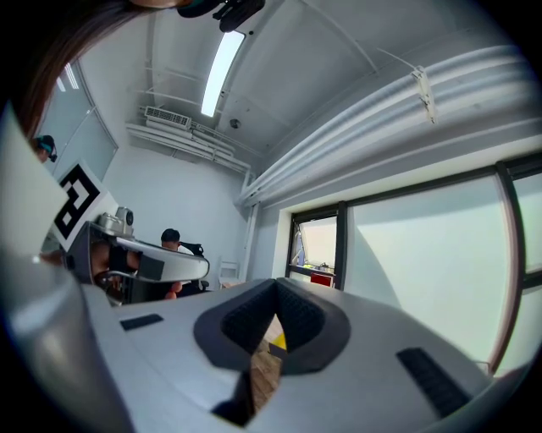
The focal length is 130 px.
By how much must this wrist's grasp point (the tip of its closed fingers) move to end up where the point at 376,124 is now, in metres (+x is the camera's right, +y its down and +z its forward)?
(0.717, -0.675, 0.519)

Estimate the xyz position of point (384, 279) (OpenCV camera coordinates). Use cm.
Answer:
(102.6, 59.9, 87.7)

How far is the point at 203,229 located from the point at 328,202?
2.318m

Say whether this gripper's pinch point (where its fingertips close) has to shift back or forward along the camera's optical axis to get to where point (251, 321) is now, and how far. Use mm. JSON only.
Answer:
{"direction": "back", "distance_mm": 37}

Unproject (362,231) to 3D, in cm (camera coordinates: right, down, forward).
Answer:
(95.1, 17.9, 120.5)

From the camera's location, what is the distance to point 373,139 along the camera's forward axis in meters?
0.712

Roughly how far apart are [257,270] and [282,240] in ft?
2.623

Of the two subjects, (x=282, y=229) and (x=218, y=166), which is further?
(x=218, y=166)

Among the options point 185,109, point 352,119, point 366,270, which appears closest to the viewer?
point 352,119

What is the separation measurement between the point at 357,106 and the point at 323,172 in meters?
0.805

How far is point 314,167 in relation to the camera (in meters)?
1.189

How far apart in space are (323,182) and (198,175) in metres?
2.485

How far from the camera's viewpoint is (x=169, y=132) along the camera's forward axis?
1.726 metres

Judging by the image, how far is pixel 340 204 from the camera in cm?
143.4

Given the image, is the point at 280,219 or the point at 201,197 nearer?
the point at 280,219

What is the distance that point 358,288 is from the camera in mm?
1058

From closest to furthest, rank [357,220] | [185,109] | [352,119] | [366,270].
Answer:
1. [352,119]
2. [366,270]
3. [357,220]
4. [185,109]

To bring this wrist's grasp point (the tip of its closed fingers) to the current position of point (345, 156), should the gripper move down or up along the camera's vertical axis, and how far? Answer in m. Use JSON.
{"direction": "up", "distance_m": 0.588}

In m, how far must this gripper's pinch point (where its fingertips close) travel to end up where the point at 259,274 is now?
2.267

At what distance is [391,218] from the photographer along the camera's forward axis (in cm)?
96.3

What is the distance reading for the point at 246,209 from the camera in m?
2.899

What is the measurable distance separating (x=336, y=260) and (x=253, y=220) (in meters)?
1.648

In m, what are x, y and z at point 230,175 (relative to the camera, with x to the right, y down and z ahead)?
(-0.997, -0.920, 2.838)

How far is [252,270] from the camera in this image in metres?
2.390

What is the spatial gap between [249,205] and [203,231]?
1076 millimetres

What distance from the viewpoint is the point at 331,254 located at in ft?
5.321

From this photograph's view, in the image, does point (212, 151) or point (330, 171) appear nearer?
point (330, 171)
